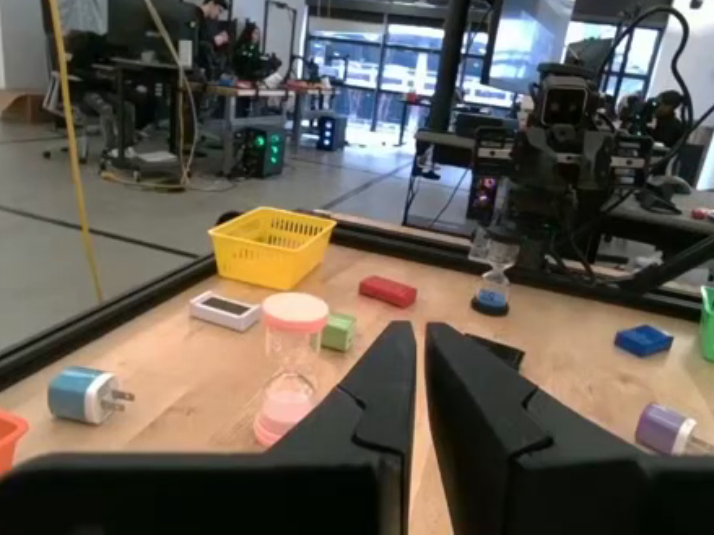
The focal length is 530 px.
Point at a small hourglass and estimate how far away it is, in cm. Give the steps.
Pixel: (495, 251)
Edge pixels: (483, 312), (499, 228)
Size in the image = √((499 - 483)² + (312 - 228)²) = 86 px
Real size ≈ 10.4 cm
Distance = focal length × real size / size in the image = 530 × 10.4 / 86 = 64.1 cm
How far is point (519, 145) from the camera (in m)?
0.550
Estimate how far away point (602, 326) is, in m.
0.627
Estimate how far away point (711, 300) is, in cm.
63.8
